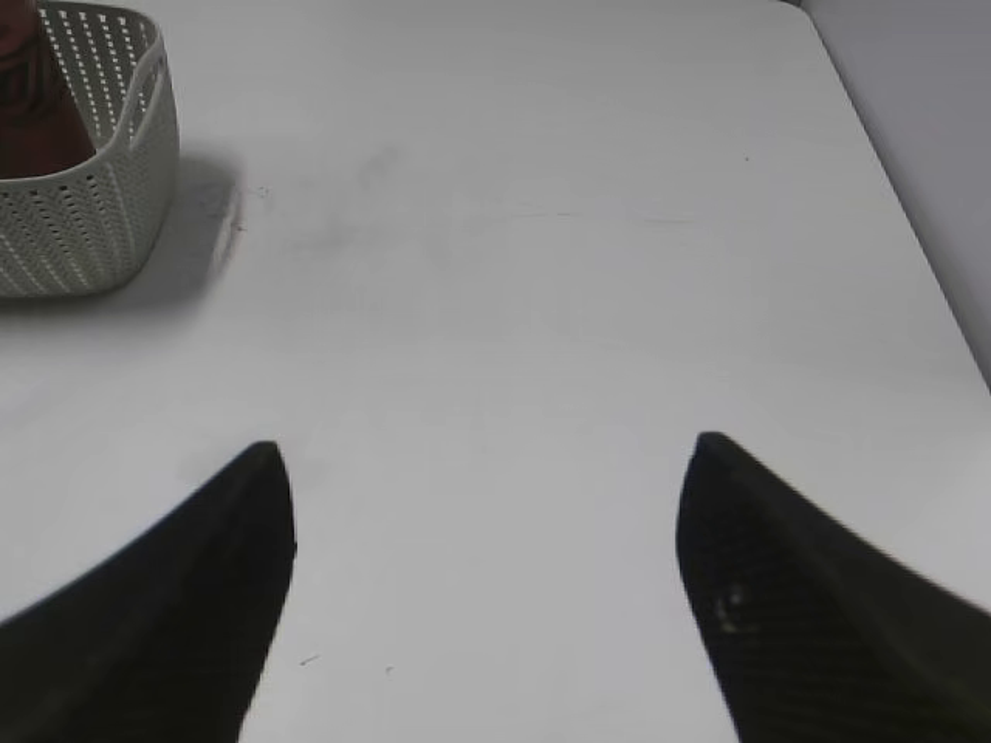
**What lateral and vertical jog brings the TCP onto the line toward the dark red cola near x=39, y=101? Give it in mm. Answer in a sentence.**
To aim the arm at the dark red cola near x=39, y=101, jog it 197 millimetres to the left and 30 millimetres up.

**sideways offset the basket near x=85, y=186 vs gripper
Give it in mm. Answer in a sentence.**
The TCP must translate sideways to align with the basket near x=85, y=186, by 172 millimetres to the left.

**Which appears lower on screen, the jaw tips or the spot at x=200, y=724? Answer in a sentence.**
The spot at x=200, y=724 is lower in the frame.

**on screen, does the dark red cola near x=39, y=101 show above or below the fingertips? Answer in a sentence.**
In the image, the dark red cola near x=39, y=101 is above the fingertips.

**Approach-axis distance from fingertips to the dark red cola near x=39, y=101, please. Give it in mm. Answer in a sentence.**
Depth-wise, along the approach, the dark red cola near x=39, y=101 lies in front of the fingers by 262 millimetres.

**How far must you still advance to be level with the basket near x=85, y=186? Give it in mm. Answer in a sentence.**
In the pointing direction, the distance still to close between the jaws and the basket near x=85, y=186 is 237 millimetres.

